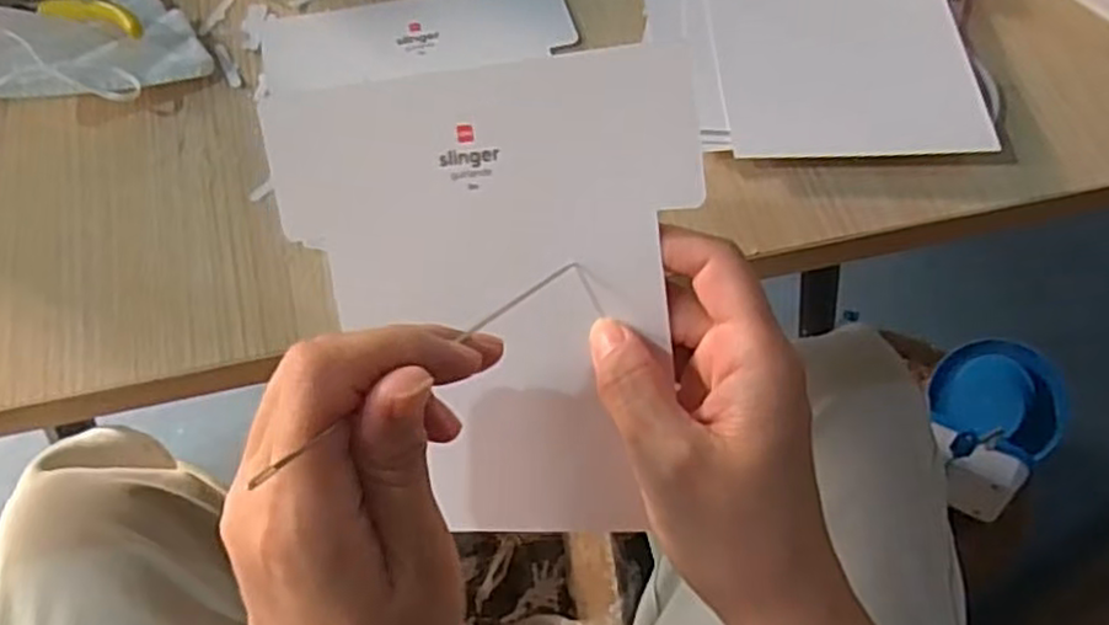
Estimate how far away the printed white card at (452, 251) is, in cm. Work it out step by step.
Opposite edges: (482, 67), (482, 531)
Real span: about 17.4 cm
Span in pixels = 531 - 67 = 464 px
Focal length: about 840 px
Distance = focal length * real span / span in pixels = 840 * 17.4 / 464 = 31.5 cm
